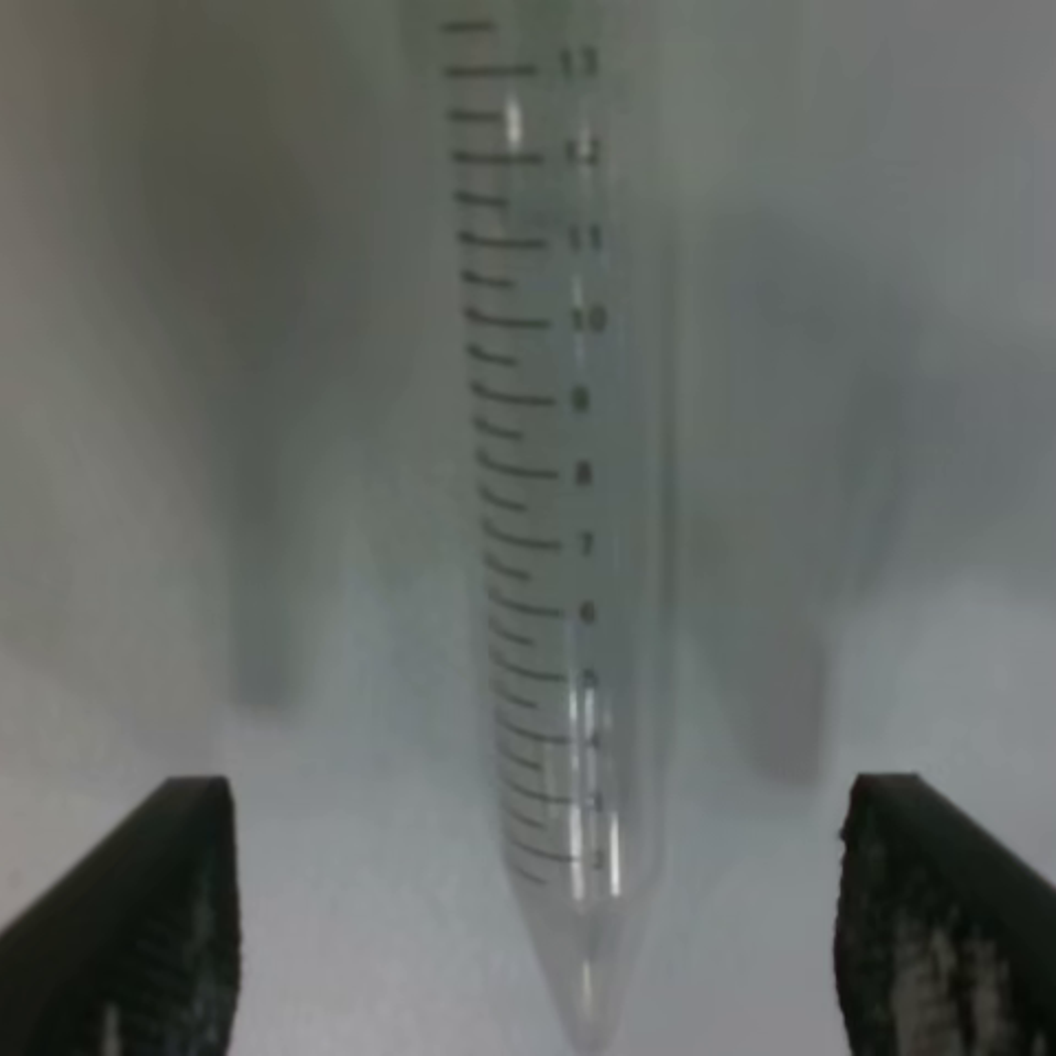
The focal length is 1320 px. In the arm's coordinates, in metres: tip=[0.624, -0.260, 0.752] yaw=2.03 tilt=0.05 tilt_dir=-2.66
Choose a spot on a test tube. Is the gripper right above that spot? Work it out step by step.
Test tube: at (555, 551)
Spot straight below the gripper: (528, 771)
Gap right in the image ≈ 0.002 m
Gap up in the image ≈ 0.024 m
Image right, in the arm's axes = (cos(yaw), sin(yaw)) = (cos(2.03), sin(2.03)) = (-0.443, 0.896)
Image up, in the arm's axes = (-sin(yaw), cos(yaw)) = (-0.896, -0.443)
Move = gap right · image right + gap up · image up = 0.002 · (-0.443, 0.896) + 0.024 · (-0.896, -0.443) = (-0.022, -0.009) m
New position = tip + move = (0.624, -0.260) + (-0.022, -0.009) = (0.602, -0.269) m
Length of the move = √((-0.022)² + (-0.009)²) = 0.024 m
Lined up (within 0.02 m)? 0.024 ≥ 0.02, so no
